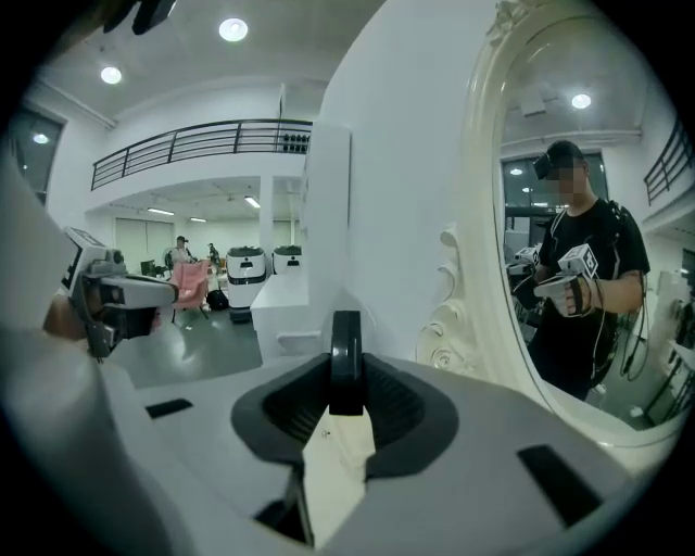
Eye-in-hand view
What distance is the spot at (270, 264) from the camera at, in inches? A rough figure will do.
~102 inches
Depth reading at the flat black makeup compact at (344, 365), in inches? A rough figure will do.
~4 inches
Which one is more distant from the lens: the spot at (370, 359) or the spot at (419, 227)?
the spot at (419, 227)
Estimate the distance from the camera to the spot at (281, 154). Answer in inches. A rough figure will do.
~97 inches
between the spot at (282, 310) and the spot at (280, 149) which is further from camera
the spot at (280, 149)
